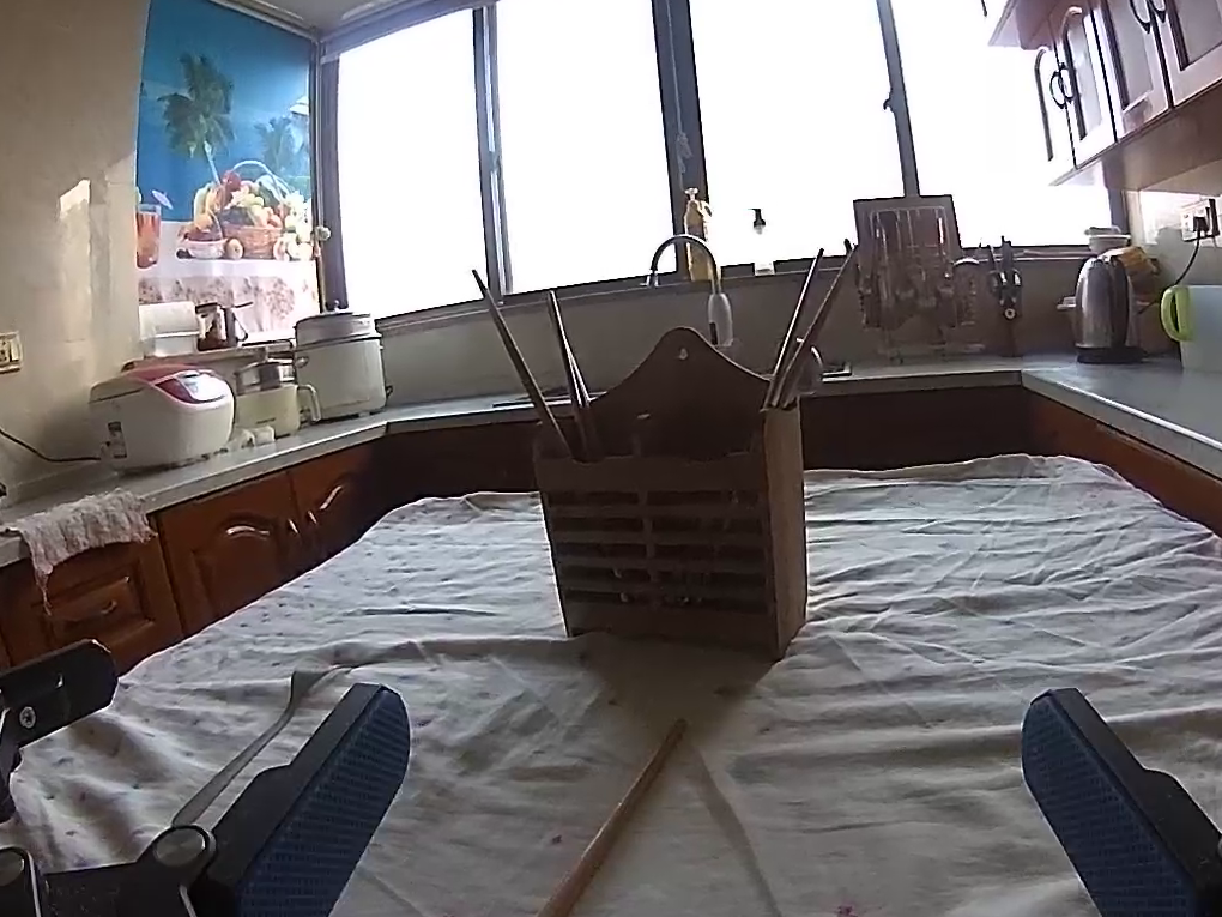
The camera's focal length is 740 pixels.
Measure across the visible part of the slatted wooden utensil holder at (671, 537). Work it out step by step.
True span ≈ 18.7 cm
Edges: (662, 336), (675, 638)
Span in pixels = sqrt((675 - 662)^2 + (638 - 336)^2) = 302 px
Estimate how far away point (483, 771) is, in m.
0.31
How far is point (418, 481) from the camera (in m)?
1.65
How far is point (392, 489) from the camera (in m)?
1.66
